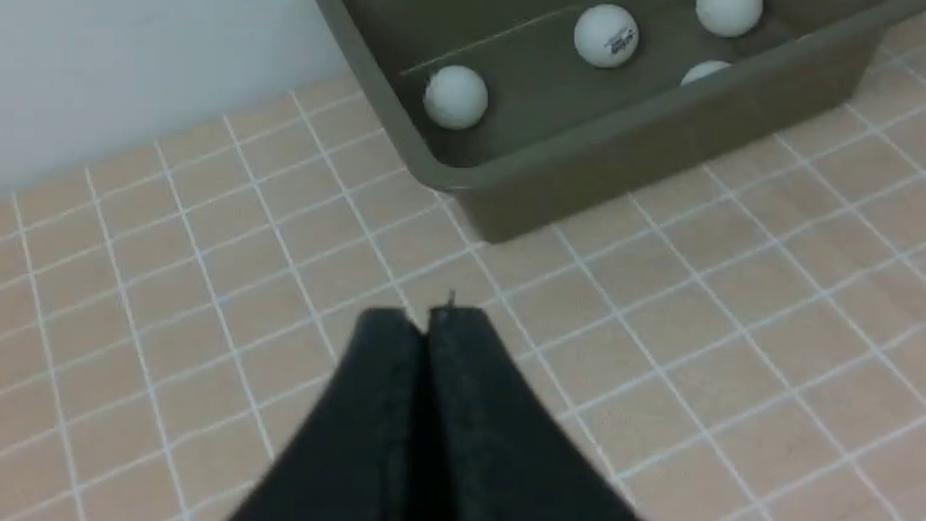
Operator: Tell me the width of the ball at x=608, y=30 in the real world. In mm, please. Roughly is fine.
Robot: 39 millimeters
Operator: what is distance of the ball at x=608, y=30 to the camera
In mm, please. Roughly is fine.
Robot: 695 millimeters
